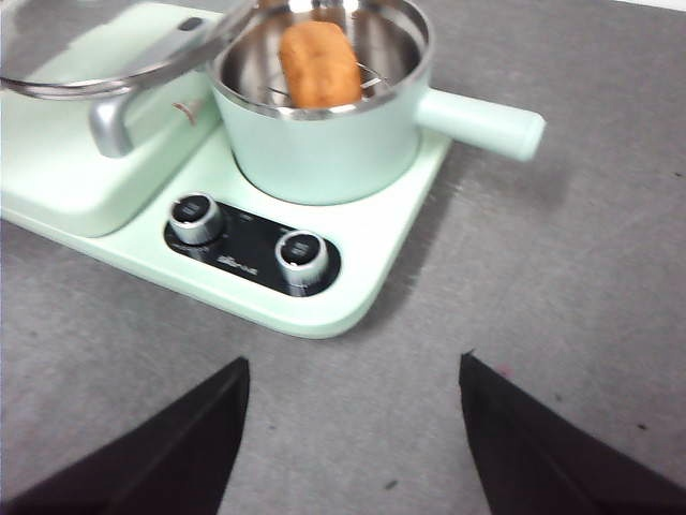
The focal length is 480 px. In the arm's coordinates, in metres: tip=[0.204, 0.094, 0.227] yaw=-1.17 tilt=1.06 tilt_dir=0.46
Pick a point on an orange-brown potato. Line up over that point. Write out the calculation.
Orange-brown potato: pixel (318, 63)
Going straight down, the gripper lands: below the image
Offset right in the image: about -0.030 m
Offset up in the image: about 0.249 m
Image right, in the arm's axes = (cos(yaw), sin(yaw)) = (cos(-1.17), sin(-1.17)) = (0.390, -0.921)
Image up, in the arm's axes = (-sin(yaw), cos(yaw)) = (0.921, 0.390)
Move = offset right * image right + offset up * image up = -0.030 * (0.390, -0.921) + 0.249 * (0.921, 0.390) = (0.218, 0.125) m
Goal = tip + move = (0.204, 0.094) + (0.218, 0.125) = (0.422, 0.219) m
Distance to move = sqrt(0.218^2 + 0.125^2) = 0.251 m
Lined up before the move (within 0.02 m)? 0.251 >= 0.02, so no
